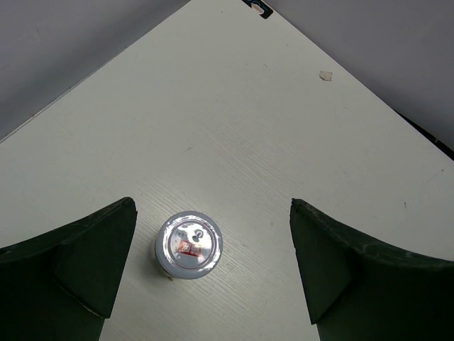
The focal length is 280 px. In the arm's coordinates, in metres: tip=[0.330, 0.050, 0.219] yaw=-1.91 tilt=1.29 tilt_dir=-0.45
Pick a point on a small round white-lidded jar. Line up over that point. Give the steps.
Small round white-lidded jar: pixel (186, 250)
Spot straight below the gripper: (173, 236)
Error right in the image ≈ 0.013 m
Error up in the image ≈ -0.011 m
Image right, in the arm's axes = (cos(yaw), sin(yaw)) = (cos(-1.91), sin(-1.91)) = (-0.333, -0.943)
Image up, in the arm's axes = (-sin(yaw), cos(yaw)) = (0.943, -0.333)
Move = error right × image right + error up × image up = 0.013 × (-0.333, -0.943) + (-0.011) × (0.943, -0.333) = (-0.015, -0.009) m
Goal = tip + move = (0.330, 0.050) + (-0.015, -0.009) = (0.315, 0.041) m
Length of the move = √((-0.015)² + (-0.009)²) = 0.017 m
Lined up to begin with (within 0.02 m)? 0.017 < 0.02, so yes
